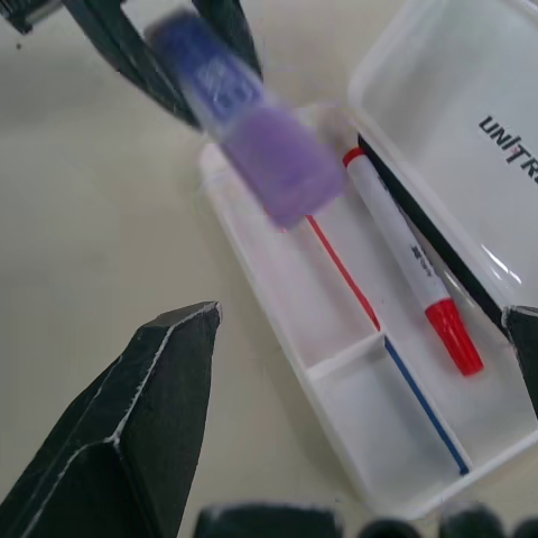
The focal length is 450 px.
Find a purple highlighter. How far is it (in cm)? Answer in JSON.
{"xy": [294, 174], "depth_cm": 13.5}
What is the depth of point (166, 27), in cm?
15.9
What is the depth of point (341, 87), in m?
0.28
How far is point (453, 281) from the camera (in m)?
0.20
